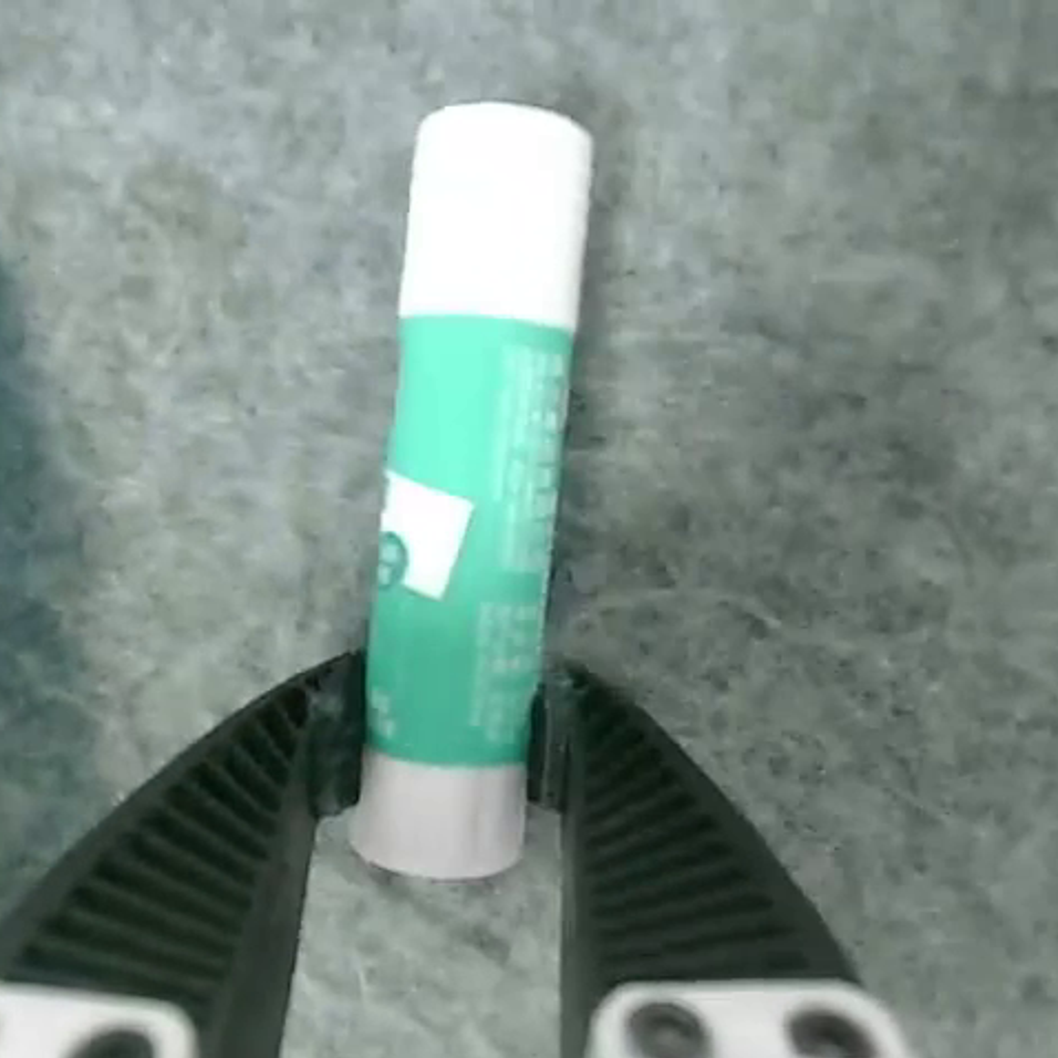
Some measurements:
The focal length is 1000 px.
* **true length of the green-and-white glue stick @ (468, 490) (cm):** 8.4
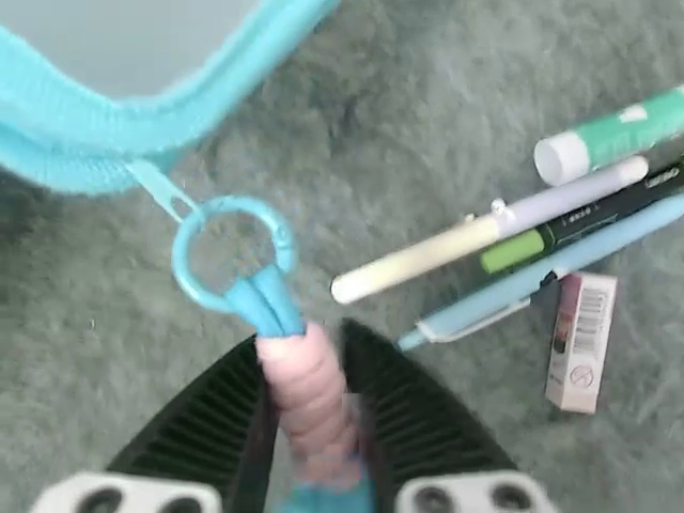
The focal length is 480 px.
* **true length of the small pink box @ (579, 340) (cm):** 5.9
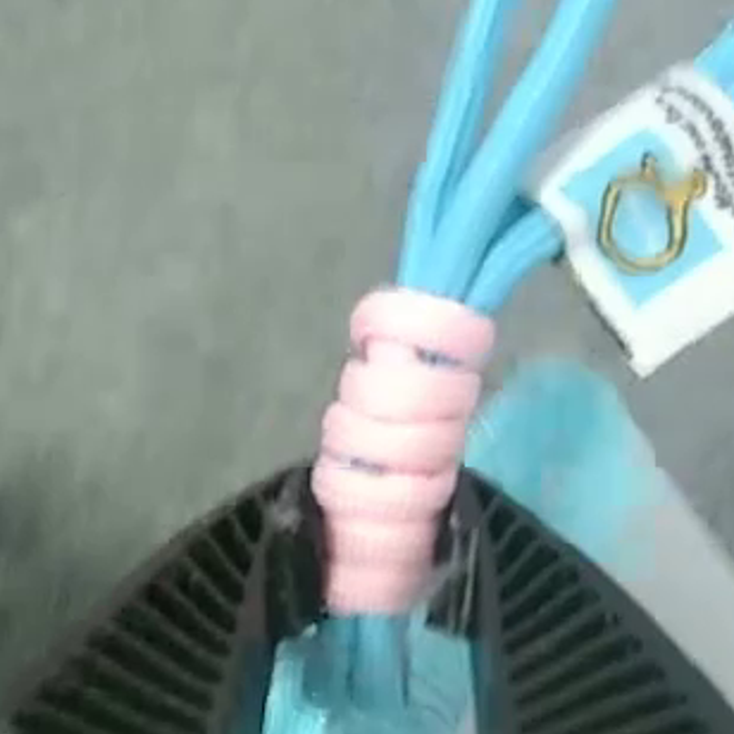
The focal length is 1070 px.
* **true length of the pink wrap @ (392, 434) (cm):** 3.8
